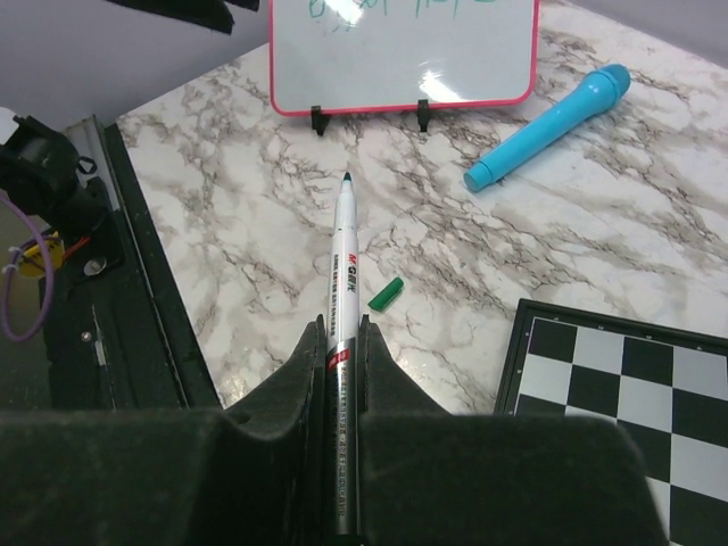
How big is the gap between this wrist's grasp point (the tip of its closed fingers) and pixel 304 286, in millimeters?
341

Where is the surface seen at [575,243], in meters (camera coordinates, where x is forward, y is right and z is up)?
(0.446, 0.209, 0.032)

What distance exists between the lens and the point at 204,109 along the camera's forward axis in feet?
2.38

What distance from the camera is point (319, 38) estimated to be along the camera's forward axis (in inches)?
23.44

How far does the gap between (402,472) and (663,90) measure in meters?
0.67

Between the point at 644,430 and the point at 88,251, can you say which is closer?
the point at 644,430

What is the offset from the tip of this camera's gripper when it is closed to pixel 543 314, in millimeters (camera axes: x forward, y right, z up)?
(240, 160, -14)

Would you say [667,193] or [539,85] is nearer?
[667,193]

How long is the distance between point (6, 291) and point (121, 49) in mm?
434

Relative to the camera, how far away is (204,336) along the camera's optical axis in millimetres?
473

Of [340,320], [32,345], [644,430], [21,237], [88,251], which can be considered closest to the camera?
[340,320]

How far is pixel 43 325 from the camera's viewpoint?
0.51 metres

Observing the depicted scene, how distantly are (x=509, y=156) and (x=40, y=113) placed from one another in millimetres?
762

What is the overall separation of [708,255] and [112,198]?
0.73 m

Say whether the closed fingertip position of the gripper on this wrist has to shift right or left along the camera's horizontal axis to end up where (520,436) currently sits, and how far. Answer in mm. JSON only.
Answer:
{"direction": "right", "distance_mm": 17}

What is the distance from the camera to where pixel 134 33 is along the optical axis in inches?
28.68

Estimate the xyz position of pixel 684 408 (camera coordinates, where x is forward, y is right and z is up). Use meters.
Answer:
(0.325, 0.233, -0.098)

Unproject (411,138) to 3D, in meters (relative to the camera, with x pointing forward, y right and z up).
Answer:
(0.584, 0.058, 0.179)

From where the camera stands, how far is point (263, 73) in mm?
751

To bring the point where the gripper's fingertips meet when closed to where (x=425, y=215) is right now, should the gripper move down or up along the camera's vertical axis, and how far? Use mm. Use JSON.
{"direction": "up", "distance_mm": 87}

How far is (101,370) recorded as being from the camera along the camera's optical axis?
1.540ft

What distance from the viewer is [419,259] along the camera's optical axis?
47.3cm

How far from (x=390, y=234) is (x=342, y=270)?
357 millimetres

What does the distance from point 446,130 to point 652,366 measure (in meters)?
0.37

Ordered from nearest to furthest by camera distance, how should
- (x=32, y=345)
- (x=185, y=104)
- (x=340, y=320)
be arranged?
1. (x=340, y=320)
2. (x=32, y=345)
3. (x=185, y=104)

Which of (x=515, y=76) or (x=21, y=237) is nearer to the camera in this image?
(x=515, y=76)

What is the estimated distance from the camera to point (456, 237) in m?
0.48
